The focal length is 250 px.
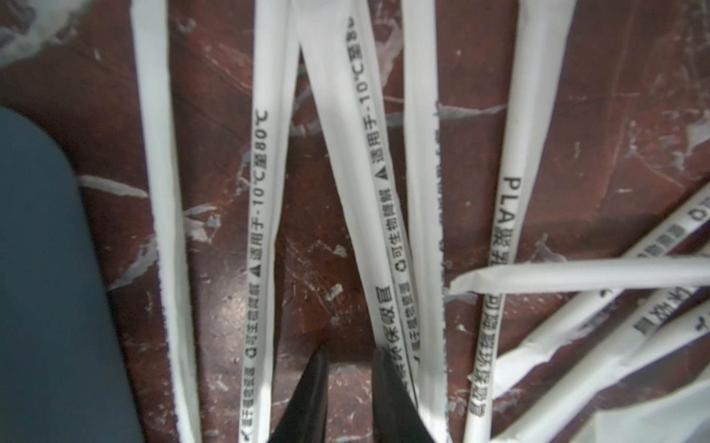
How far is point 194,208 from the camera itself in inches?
3.21

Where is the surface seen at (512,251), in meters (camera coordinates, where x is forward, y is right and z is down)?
(0.089, 0.058, 0.011)

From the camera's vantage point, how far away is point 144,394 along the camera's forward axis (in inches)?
3.80

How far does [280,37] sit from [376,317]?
0.090m

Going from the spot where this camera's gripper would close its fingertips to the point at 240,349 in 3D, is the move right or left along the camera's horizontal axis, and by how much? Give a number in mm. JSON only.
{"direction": "left", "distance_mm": 42}

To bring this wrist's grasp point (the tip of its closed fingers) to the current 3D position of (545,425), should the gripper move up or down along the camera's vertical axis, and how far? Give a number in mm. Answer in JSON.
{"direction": "down", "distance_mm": 32}

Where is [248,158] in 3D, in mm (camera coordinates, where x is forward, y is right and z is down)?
(79, -32, -18)

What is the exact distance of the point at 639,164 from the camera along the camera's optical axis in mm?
87

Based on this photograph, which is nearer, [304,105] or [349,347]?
[304,105]

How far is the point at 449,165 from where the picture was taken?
83 millimetres

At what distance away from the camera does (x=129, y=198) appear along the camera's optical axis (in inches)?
3.12

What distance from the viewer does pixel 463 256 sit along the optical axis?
0.091 m

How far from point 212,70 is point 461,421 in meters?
0.158

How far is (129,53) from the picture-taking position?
7.0cm

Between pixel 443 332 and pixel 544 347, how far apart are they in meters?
0.043

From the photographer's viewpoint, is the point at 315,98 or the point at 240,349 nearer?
the point at 315,98

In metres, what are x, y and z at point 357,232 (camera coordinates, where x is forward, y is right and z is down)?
(0.085, 0.003, 0.005)

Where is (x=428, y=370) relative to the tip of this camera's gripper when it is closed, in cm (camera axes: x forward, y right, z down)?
(0.4, 3.1, 0.6)

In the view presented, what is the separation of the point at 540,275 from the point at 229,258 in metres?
0.106

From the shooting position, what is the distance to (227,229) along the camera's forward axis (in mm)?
84

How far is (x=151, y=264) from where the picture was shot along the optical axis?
0.279 feet

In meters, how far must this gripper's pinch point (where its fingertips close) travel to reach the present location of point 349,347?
0.004

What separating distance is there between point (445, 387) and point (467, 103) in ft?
0.329

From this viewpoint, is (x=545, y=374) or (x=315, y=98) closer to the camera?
(x=315, y=98)

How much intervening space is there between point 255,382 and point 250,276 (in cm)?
4.3
